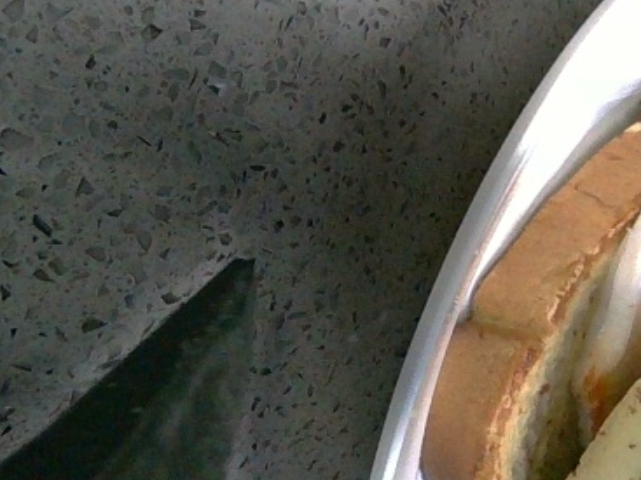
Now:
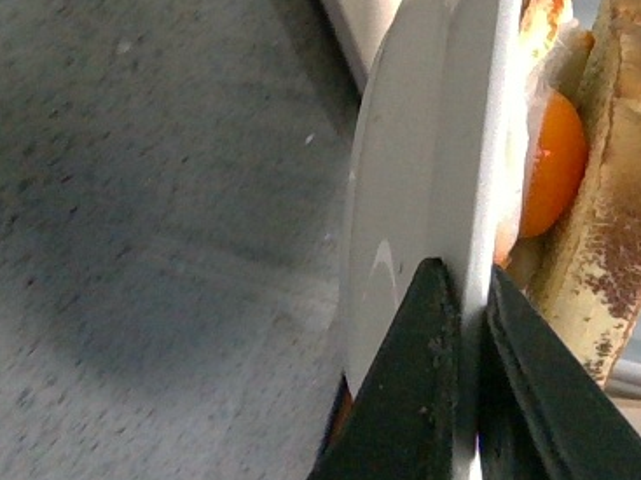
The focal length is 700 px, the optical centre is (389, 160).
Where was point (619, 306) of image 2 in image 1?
moved
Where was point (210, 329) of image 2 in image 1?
hidden
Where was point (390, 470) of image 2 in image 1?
on the gripper
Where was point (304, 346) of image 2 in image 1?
out of view
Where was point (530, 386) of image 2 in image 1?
on the gripper
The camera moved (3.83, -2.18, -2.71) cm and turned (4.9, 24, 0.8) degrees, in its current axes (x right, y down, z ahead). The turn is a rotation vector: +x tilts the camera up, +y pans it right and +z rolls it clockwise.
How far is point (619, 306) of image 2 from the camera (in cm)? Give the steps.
Same point in image 1: it moved, so can't triangulate
Depth ≈ 12.9 cm
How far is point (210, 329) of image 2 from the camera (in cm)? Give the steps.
Same point in image 1: hidden, so can't triangulate
Depth ≈ 23.8 cm
